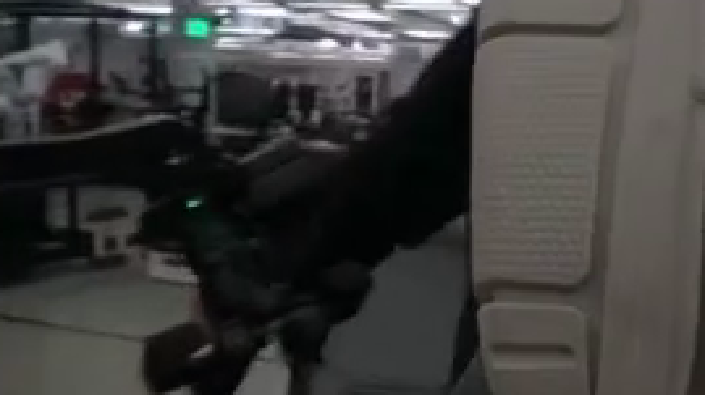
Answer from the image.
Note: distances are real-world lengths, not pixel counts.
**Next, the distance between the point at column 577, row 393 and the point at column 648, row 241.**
1.6 cm

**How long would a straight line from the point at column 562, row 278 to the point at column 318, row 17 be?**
520.2 cm

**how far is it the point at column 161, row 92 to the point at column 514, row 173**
538.4 cm

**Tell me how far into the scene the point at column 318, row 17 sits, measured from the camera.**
516.8 cm

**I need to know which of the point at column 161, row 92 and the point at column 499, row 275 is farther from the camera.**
the point at column 161, row 92

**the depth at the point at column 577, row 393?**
7.8 cm

